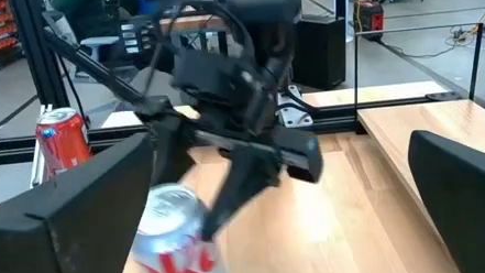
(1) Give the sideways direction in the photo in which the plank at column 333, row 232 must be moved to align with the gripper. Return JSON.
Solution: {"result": "left"}
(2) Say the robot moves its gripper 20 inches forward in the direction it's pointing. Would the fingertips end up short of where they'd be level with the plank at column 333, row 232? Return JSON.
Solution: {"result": false}
